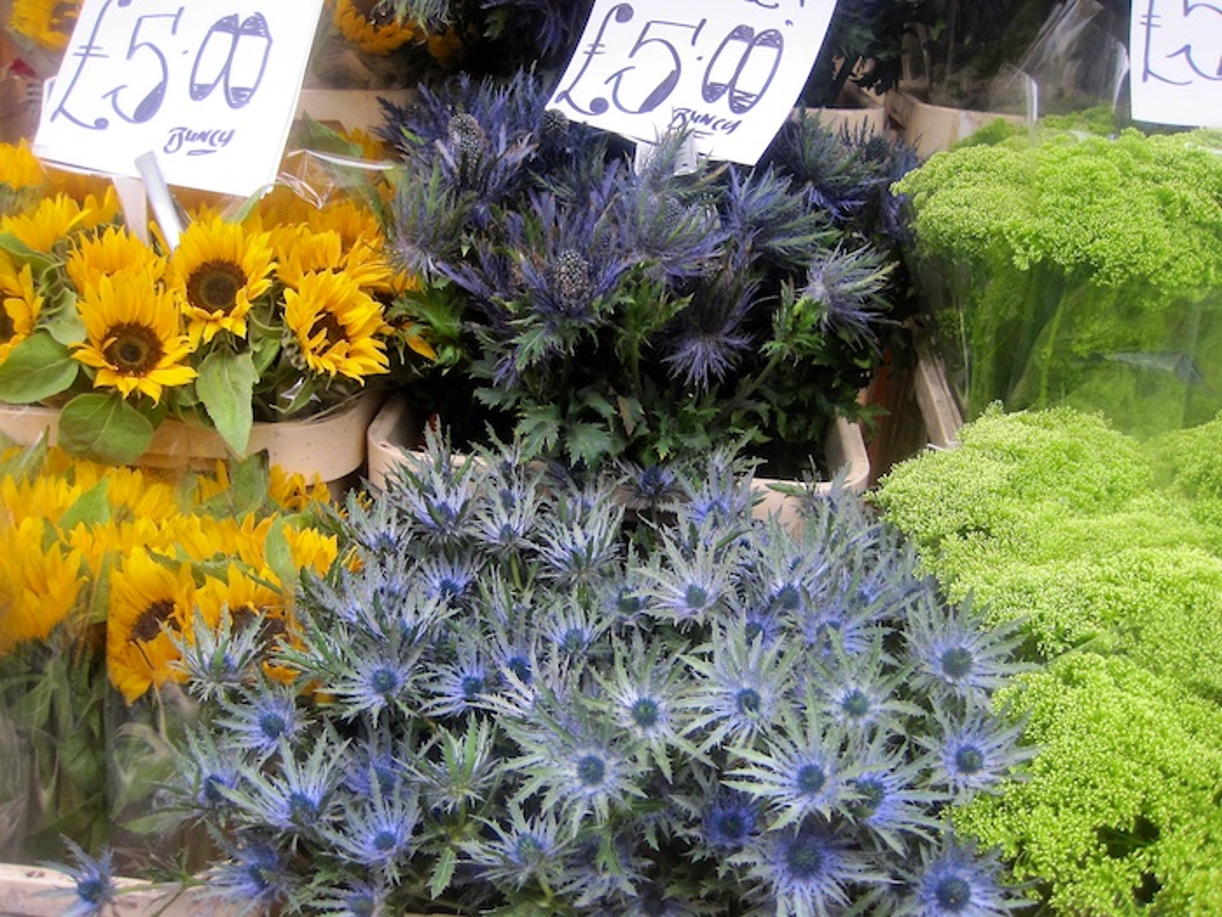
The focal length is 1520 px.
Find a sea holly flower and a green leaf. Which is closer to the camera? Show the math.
Sea holly flower: pixel (795, 767), depth ≈ 83.1 cm
Green leaf: pixel (229, 395), depth ≈ 116.1 cm
Compare the depths: 83.1 < 116.1
Closer to the camera: sea holly flower
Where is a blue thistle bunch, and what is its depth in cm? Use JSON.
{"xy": [601, 706], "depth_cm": 86.0}
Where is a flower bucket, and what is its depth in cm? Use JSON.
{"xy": [772, 493], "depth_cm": 119.4}
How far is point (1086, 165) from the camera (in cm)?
112.9
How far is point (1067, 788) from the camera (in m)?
0.866
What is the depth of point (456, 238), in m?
1.183
